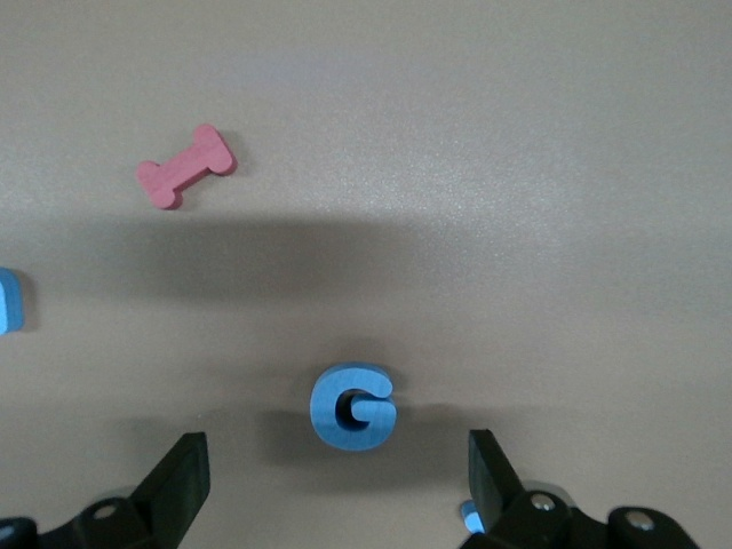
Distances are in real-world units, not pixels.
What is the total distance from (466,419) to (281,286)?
8.6 cm

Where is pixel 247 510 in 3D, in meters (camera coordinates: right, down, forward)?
(-0.047, 0.091, 0.170)

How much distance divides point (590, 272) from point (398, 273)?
72mm

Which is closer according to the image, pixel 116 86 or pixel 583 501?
pixel 116 86

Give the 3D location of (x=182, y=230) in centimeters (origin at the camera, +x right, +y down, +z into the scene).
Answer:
(-6.7, -1.7, 15.9)

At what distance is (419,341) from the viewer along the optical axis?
0.544ft

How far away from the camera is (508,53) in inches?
6.13

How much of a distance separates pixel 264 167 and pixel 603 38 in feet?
0.424

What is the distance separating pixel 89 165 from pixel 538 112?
0.161m

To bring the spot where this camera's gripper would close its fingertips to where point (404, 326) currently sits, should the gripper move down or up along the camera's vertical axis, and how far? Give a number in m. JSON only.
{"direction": "up", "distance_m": 0.041}

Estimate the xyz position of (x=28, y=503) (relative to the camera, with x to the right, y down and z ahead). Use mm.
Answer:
(-129, 86, 166)

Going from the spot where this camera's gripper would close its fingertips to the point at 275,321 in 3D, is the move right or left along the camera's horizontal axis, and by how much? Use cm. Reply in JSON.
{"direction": "left", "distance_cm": 2.4}

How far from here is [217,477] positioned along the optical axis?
0.168 m

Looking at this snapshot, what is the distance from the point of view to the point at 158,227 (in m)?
0.158

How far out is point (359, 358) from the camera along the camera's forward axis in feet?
0.544

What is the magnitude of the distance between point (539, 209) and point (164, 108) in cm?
13.9

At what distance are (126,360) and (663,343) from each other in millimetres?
203

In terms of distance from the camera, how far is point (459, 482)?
0.563ft

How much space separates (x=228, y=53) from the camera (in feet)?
0.501

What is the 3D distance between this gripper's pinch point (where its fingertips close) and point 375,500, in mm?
32

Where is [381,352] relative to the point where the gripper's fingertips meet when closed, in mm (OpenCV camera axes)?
(16, -31, 2)

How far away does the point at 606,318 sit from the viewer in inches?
6.58

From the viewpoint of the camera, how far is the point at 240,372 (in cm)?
16.5

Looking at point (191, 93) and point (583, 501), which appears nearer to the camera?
point (191, 93)
